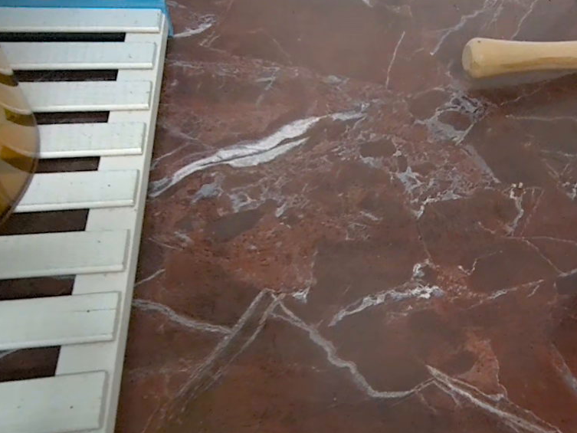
Give me the range from the camera to the surface at [50, 330]. Report lengths in centimetres. No need to be exact. Don't use digits.
Answer: Twenty-two centimetres.
Measure how far the surface at [33, 409] and the surface at [169, 304] are from each other. Report lengths in centimetres. No need to be exact. Don't use digits.
Answer: Six centimetres.
Tell me the distance from the viewpoint to the surface at [169, 304]. Report lengths in centimetres. No need to be exact. Don't use digits.
Answer: Twenty-four centimetres.
Can you tell if the surface at [406, 110] is more than 20 centimetres away from the camera?
Answer: Yes.
distance from camera to the surface at [244, 248]? Report lengths in centimetres. No need to be exact. Don't use digits.
Answer: Twenty-six centimetres.
